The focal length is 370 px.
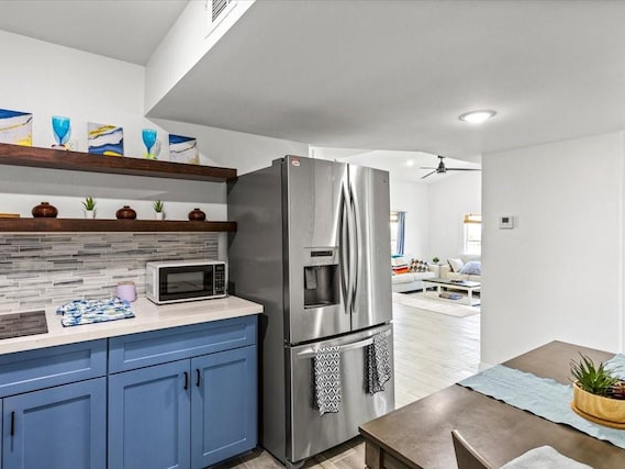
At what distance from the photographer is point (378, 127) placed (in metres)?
2.76

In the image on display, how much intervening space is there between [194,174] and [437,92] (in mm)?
1555

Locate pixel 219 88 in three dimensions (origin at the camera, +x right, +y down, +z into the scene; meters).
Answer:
(-0.51, -0.79, 1.96)

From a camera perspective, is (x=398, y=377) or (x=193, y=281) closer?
(x=193, y=281)

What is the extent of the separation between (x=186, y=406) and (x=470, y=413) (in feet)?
4.70

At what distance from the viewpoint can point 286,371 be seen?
2.13m

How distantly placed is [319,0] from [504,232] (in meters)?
3.05

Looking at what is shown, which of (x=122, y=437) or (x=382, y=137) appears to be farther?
(x=382, y=137)

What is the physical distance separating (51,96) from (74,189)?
0.55 metres

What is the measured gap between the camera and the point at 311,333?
2.20m

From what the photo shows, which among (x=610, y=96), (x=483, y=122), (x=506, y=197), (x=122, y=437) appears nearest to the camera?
(x=122, y=437)

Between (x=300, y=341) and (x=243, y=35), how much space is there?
1597 millimetres

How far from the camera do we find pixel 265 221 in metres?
2.31

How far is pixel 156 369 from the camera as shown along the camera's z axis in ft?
5.98

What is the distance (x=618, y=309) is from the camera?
284 cm

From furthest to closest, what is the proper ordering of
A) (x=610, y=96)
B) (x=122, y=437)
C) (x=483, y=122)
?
(x=483, y=122) → (x=610, y=96) → (x=122, y=437)

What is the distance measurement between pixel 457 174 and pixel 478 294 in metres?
3.59

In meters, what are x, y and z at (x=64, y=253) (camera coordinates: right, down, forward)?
(-1.46, 0.11, 2.10)

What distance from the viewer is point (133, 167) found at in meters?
2.13

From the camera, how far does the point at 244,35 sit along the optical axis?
4.66 feet

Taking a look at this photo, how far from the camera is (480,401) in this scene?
4.16 ft

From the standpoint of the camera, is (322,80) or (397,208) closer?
(322,80)

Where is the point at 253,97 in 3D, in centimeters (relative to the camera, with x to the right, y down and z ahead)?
(-35, -80, 211)
